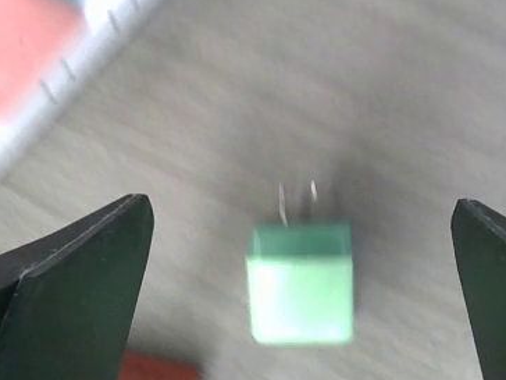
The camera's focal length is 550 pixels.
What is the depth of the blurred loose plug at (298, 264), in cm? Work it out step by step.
Real span ≈ 4.1 cm
Edge pixels: (246, 266), (353, 262)
Apparent span = √((353 − 246)² + (266 − 262)²) = 107 px
Depth = focal length × real span / apparent span = 550 × 4.1 / 107 = 21.1 cm
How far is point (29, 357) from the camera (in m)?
0.09
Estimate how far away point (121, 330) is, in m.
0.13
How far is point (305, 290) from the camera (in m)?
0.21
